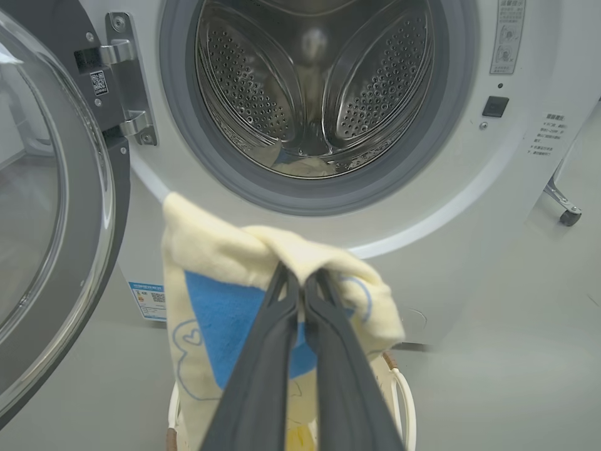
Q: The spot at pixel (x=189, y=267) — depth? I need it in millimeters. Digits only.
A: 107
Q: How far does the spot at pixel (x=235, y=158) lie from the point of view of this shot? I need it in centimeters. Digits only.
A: 38.5
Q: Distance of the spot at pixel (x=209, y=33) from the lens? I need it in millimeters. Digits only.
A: 296
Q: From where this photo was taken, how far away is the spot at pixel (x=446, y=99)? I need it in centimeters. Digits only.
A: 31.0
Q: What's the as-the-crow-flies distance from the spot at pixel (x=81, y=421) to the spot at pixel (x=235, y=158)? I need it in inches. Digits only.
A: 18.2
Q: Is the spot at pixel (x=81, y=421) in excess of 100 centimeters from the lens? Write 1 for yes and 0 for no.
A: 0
